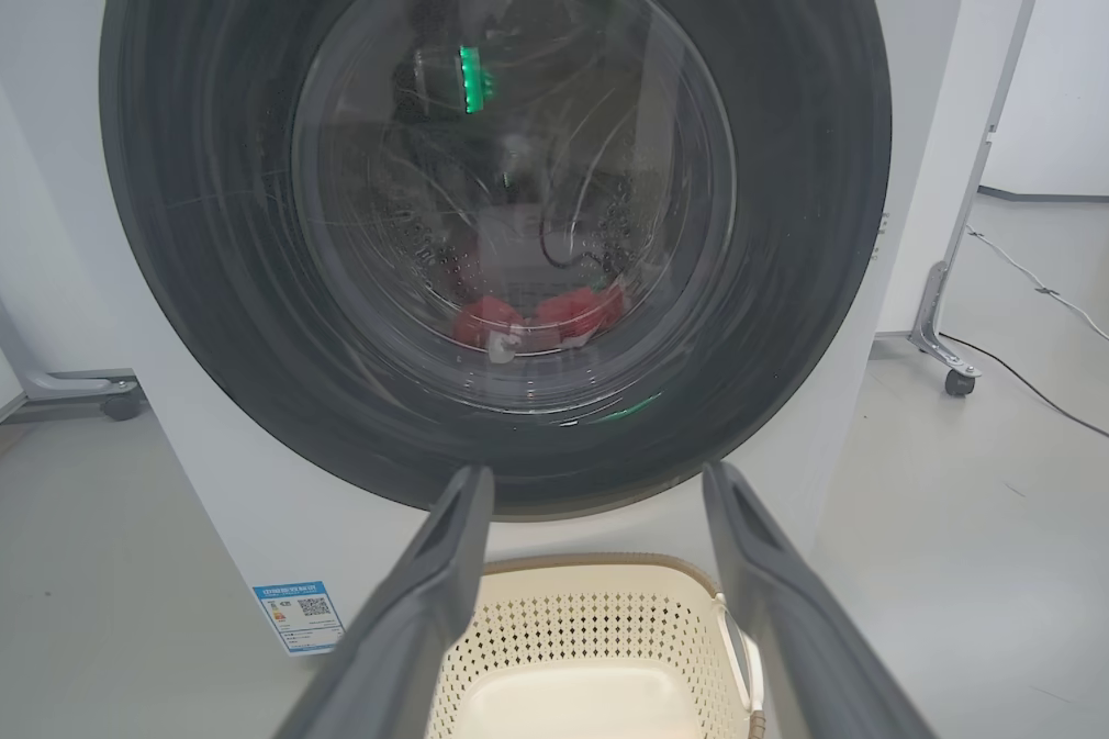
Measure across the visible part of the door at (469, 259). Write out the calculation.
Real span ≈ 45.1 cm
Opposite edges: (136, 259), (867, 259)
Apparent span = 867 - 136 = 731 px
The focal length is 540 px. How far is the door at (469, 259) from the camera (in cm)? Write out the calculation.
Distance from the camera = focal length × real span / apparent span = 540 × 45.1 / 731 = 33.3 cm
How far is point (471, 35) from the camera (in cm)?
32.8
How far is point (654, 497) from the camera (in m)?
0.509
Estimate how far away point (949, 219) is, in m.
1.016
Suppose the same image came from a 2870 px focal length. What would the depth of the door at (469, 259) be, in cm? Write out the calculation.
Distance from the camera = focal length × real span / apparent span = 2870 × 45.1 / 731 = 177.1 cm
